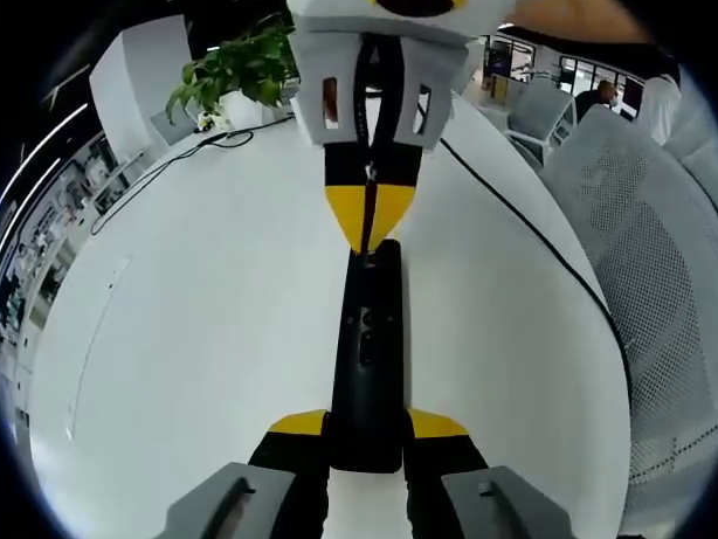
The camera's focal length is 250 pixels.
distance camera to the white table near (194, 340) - 6.5in.
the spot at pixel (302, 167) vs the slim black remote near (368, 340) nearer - The slim black remote near (368, 340).
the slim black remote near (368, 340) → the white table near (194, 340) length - 5.7in.
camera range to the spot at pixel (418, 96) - 3.9in.
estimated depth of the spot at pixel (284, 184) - 11.7in.
